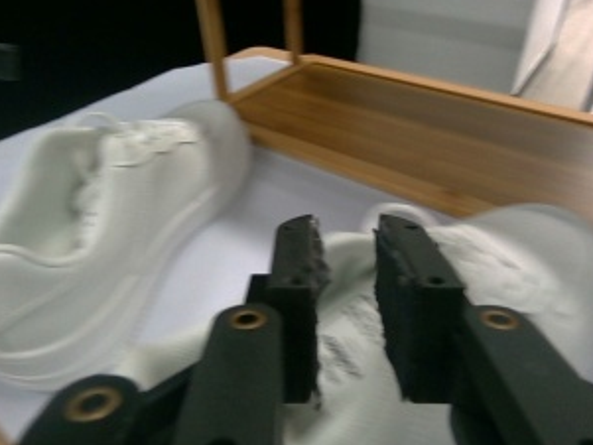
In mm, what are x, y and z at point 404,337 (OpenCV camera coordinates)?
(21, 22, 82)

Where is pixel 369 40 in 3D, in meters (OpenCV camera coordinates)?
(0.342, -0.853, 1.995)

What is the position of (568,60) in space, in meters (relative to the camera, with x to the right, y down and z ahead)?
(1.432, -0.857, 2.200)

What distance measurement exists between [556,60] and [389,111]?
2276 millimetres

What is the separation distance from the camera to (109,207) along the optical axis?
27.3 centimetres

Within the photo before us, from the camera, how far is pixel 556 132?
1.368 ft

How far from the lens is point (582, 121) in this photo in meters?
0.427

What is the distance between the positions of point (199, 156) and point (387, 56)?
6.158 feet

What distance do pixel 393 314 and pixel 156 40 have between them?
1.476 metres

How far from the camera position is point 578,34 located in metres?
2.470

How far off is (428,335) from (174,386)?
45mm

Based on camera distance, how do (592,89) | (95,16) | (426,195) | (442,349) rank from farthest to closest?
1. (592,89)
2. (95,16)
3. (426,195)
4. (442,349)

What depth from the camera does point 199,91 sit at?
556mm

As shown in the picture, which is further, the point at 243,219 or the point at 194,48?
the point at 194,48

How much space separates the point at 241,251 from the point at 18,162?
0.284 meters

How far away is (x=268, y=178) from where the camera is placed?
1.300 feet

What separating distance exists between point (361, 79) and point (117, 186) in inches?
14.37

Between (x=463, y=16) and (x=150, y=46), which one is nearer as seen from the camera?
(x=150, y=46)

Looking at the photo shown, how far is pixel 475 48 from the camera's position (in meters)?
1.755

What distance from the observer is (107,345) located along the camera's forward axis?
27.0cm

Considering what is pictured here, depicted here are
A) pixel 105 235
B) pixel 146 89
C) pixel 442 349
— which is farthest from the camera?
pixel 146 89

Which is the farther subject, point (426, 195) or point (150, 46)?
point (150, 46)

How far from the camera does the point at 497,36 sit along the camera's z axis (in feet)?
5.529
